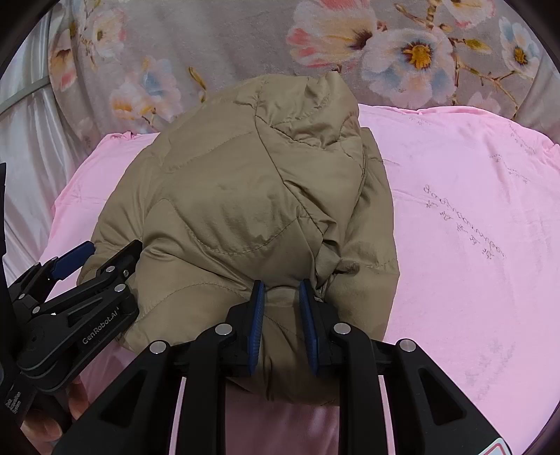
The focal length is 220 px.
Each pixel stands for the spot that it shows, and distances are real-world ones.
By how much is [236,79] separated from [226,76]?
0.02m

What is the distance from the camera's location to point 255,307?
0.09 m

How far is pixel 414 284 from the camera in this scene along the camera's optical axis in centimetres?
13.4

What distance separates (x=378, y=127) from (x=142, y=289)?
1.172ft

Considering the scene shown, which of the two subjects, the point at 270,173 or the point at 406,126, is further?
the point at 406,126

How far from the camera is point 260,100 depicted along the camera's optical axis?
16.3 centimetres

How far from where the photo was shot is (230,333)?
0.242 feet

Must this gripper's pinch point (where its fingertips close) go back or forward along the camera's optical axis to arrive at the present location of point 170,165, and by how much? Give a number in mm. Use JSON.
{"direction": "forward", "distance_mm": 25}

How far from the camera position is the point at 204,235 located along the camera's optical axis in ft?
0.39

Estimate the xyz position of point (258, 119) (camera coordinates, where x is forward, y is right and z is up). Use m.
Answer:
(0.153, -0.018, 0.091)

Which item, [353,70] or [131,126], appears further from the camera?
[131,126]

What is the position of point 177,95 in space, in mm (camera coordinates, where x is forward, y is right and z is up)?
(394, -245, 333)

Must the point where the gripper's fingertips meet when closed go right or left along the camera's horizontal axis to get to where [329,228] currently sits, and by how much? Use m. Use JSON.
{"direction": "right", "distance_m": 0.025}

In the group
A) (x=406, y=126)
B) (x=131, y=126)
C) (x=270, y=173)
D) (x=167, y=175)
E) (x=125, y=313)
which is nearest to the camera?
(x=125, y=313)

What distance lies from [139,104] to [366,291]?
0.65 m

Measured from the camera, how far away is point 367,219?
0.415ft

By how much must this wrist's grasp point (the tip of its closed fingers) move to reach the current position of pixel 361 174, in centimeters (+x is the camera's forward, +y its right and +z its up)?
(0.6, 5.2, 7.7)

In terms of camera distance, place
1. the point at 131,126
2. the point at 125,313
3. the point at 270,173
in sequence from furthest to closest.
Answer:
the point at 131,126, the point at 270,173, the point at 125,313

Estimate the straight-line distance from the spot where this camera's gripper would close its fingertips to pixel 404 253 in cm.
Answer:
10.2

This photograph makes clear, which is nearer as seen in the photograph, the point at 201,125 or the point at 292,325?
the point at 292,325

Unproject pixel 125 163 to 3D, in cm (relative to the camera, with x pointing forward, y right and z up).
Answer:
(36.1, -33.6, 15.4)

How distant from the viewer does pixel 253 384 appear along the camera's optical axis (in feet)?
0.26

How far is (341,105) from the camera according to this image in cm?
14.5

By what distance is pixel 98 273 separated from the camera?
0.10 metres

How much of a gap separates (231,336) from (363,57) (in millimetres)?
468

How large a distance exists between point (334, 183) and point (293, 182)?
0.02m

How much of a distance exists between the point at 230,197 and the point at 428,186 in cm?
20.6
